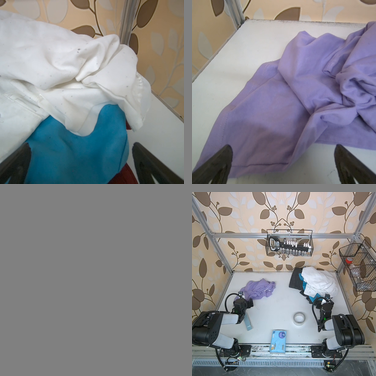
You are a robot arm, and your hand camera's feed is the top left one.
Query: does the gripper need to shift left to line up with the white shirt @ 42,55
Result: yes
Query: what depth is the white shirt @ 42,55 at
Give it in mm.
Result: 130 millimetres
